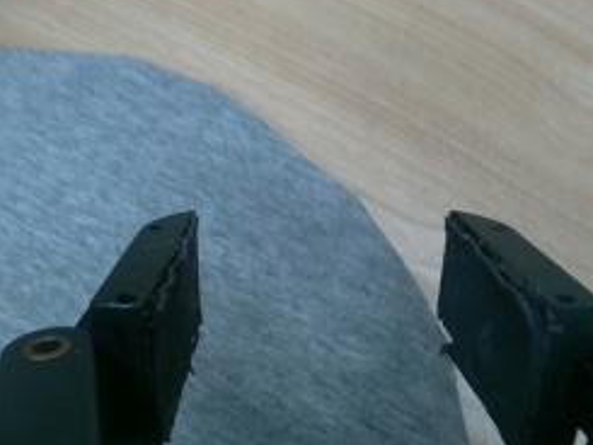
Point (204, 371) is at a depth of 11.8cm.
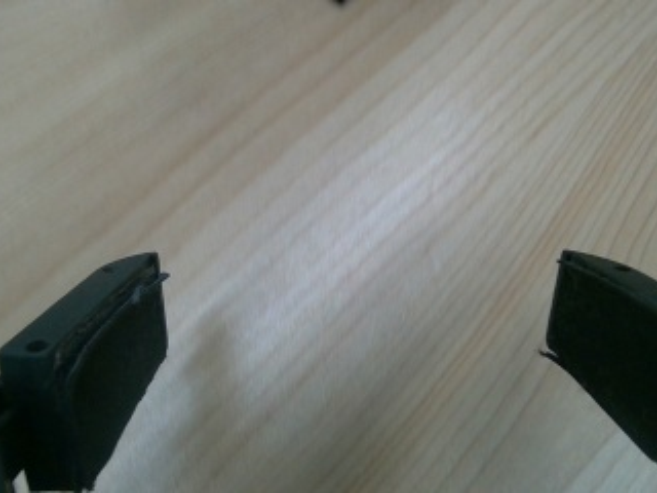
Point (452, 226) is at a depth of 13.9cm.
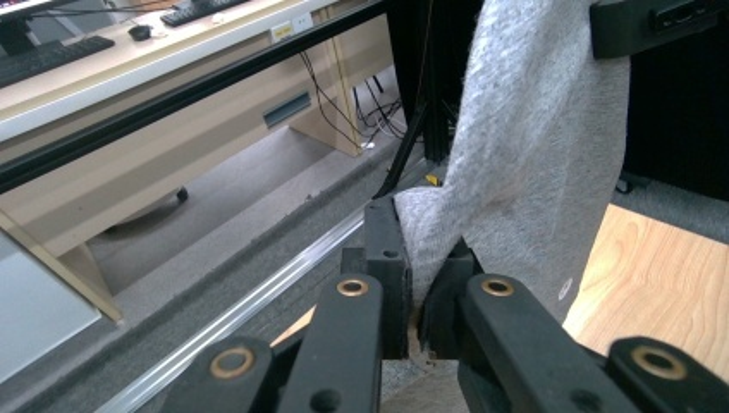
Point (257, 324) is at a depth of 118.3cm.
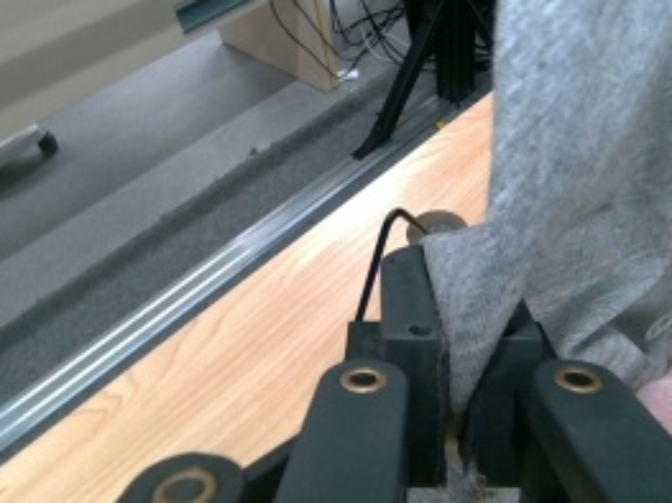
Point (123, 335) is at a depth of 117.5cm.
